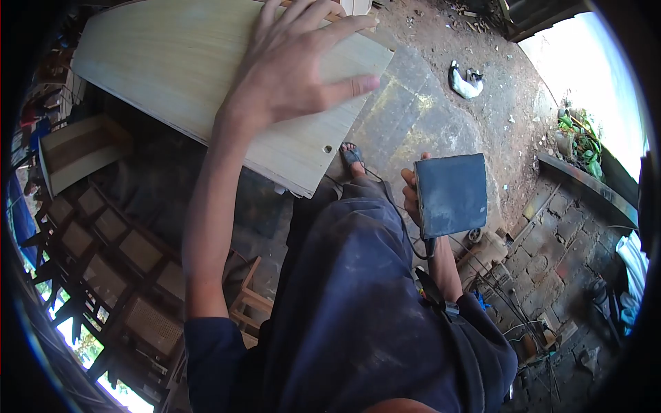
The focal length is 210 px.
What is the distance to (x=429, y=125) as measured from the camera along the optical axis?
120.3cm

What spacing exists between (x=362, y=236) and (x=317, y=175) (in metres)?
0.21

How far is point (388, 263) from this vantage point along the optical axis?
1.253 ft

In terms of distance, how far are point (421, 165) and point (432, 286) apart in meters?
0.22

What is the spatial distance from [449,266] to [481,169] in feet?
0.76

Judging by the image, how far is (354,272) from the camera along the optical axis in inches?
13.09

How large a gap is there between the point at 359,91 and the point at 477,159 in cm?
19.4

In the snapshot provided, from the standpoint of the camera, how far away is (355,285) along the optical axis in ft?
1.04

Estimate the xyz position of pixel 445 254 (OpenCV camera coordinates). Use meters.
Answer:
(0.233, 0.105, 0.381)

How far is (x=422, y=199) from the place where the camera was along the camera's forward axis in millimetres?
257

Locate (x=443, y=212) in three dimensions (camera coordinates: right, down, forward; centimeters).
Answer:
(14.9, 1.1, 25.4)

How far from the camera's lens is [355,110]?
18.8 cm

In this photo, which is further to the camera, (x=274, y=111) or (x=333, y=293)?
(x=333, y=293)

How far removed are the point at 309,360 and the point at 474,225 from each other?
27.6cm

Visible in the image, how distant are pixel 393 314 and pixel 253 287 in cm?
199.4

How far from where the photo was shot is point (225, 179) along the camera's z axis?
0.18 m

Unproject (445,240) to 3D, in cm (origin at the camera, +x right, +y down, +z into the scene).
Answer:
(23.3, 7.6, 38.6)

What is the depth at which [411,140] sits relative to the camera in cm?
126.1

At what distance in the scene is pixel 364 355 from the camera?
18.7cm

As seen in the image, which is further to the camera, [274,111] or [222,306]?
[222,306]
